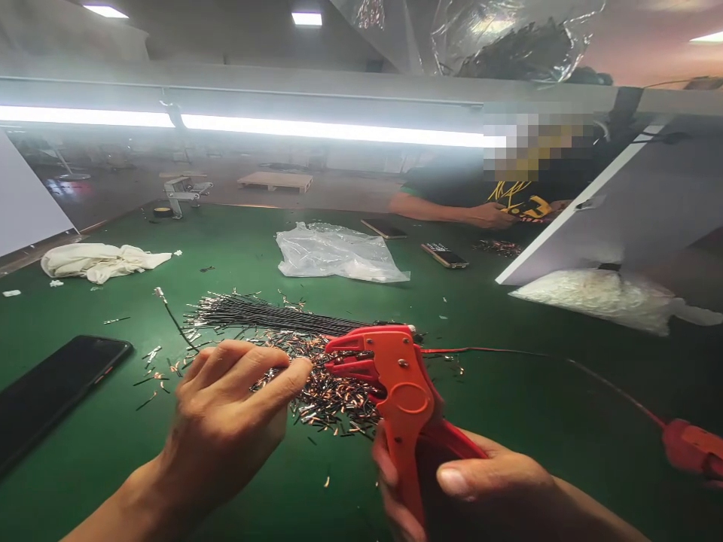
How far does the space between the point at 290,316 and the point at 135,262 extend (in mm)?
327

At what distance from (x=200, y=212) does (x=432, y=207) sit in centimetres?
76.8

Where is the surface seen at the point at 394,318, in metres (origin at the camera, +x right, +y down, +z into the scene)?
(0.049, 0.100, 0.405)

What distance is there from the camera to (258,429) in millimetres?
115

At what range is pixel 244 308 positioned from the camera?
0.340m

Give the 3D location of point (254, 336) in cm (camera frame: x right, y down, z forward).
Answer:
(-14.9, 12.3, 31.0)

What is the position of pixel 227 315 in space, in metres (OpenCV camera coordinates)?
(-0.201, 0.089, 0.325)

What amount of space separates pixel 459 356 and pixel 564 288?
0.898 ft

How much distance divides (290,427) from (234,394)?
157 mm

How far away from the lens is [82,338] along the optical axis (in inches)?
8.96

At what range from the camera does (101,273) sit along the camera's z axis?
32.6 cm

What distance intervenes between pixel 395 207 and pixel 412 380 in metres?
0.848

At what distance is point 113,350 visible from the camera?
22.9cm

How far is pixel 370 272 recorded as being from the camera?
18.84 inches

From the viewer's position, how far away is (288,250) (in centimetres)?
48.3

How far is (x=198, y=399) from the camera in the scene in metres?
0.116

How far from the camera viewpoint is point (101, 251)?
1.086 ft

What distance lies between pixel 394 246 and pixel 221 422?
60.3 centimetres
